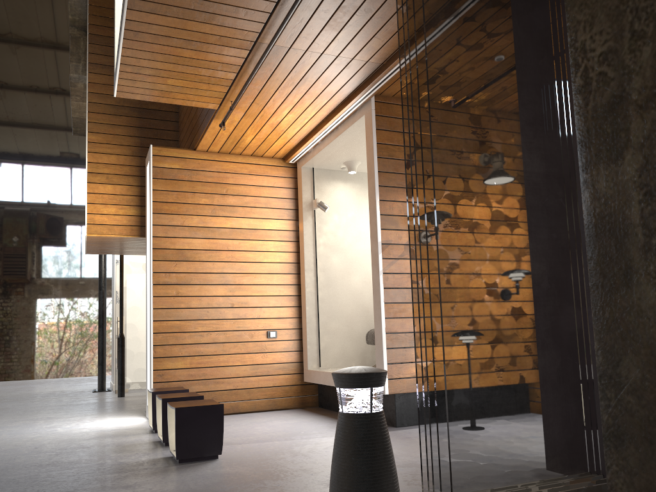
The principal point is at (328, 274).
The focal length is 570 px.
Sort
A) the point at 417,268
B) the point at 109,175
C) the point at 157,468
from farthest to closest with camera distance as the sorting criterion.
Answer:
1. the point at 109,175
2. the point at 157,468
3. the point at 417,268

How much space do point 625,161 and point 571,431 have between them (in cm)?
226

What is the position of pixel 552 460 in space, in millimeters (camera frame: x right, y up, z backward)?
(1000, -828, -2526)

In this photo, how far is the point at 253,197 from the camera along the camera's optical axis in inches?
269

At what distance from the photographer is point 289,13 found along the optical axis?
12.4 ft

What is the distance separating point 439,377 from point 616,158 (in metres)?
1.89

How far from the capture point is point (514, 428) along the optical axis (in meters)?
2.47

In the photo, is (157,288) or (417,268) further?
(157,288)

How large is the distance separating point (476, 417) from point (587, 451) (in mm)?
642

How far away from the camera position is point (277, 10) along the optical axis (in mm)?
3862

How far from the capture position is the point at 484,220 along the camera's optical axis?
2.53 metres

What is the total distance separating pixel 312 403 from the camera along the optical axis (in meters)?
6.84

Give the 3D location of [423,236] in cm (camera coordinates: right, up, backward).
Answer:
(43, 17, -256)

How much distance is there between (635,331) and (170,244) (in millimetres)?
6159

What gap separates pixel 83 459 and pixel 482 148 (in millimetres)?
3598

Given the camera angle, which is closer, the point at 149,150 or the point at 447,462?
the point at 447,462

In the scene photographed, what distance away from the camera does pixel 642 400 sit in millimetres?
613

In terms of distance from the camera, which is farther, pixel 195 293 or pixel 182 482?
pixel 195 293

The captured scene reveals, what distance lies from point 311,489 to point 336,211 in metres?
4.37

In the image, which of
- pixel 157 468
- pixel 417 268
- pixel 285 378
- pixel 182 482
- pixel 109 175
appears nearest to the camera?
pixel 417 268

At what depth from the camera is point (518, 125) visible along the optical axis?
8.77ft

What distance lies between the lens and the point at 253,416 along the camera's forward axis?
6246 mm

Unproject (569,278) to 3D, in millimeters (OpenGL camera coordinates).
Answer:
(1146, -22, -2690)
